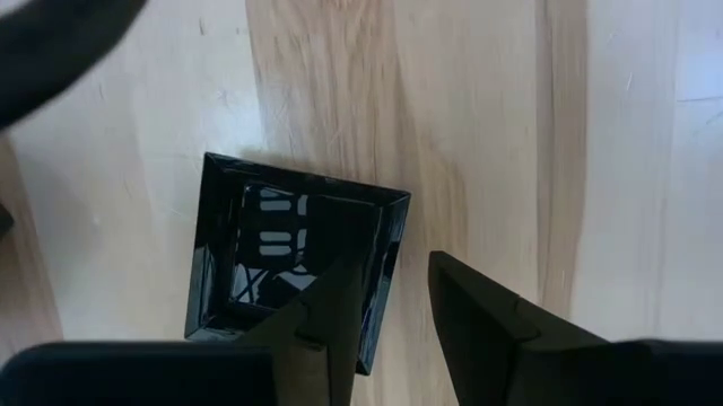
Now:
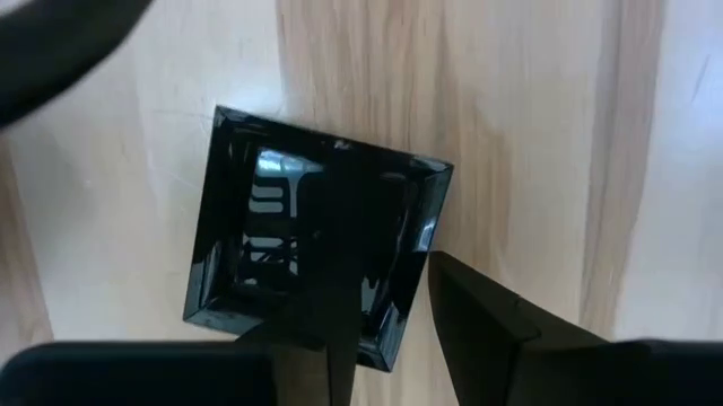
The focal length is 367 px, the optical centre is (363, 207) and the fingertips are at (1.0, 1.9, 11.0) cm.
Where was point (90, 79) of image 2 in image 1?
[91, 125]
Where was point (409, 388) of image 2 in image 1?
[389, 390]
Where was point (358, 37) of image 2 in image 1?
[325, 82]
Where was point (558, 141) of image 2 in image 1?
[506, 164]
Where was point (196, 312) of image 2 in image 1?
[196, 330]
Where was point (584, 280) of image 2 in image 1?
[540, 283]
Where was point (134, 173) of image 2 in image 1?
[137, 208]
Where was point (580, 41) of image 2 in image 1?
[518, 79]
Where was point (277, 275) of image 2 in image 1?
[268, 294]
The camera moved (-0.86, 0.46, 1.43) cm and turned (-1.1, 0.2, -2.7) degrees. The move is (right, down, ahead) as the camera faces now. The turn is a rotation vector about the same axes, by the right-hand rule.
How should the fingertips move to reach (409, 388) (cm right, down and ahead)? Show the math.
In image 1: (389, 390)
Lens distortion: small
Without the rotation = (389, 390) rotated by (1.1, -0.2, 2.7) degrees = (379, 382)
Parallax in x = 379 − 409 = -30 px
Pixels from centre = 379 − 363 = 16 px
Depth = (focal length × move right − pixels from centre × move ahead) / parallax = (367 × (-0.86) − 16 × 1.43) / (-30) = (-315.62 − 22.88) / (-30) = -338.5 / (-30) = 11.3 cm
Right of the camera = (x − centre x) × depth / focal length = (409 − 363) × 11.3 / 367 = 1.4 cm
Down from the camera = (y − centre y) × depth / focal length = (388 − 207) × 11.3 / 367 = 5.6 cm
Offset = (right, down, depth) − fingertips = (1.4, 5.6, 11.3) − (1.0, 1.9, 11.0) = (0.4, 3.7, 0.3) cm
Between the fingers? no
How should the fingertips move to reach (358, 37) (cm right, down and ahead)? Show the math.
In image 1: (325, 82)
Lens distortion: small
Without the rotation = (325, 82) rotated by (1.1, -0.2, 2.7) degrees = (330, 72)
Parallax in y = 72 − 37 = 35 px
Pixels from centre = 72 − 207 = -135 px
Depth = (focal length × move down − pixels from centre × move ahead) / parallax = (367 × 0.46 − (-135) × 1.43) / 35 = (168.82 − (-193.05)) / 35 = 361.87 / 35 = 10.3 cm
Right of the camera = (x − centre x) × depth / focal length = (358 − 363) × 10.3 / 367 = -0.1 cm
Down from the camera = (y − centre y) × depth / focal length = (37 − 207) × 10.3 / 367 = -4.8 cm
Offset = (right, down, depth) − fingertips = (-0.1, -4.8, 10.3) − (1.0, 1.9, 11.0) = (-1.1, -6.7, -0.7) cm
Between the fingers? no
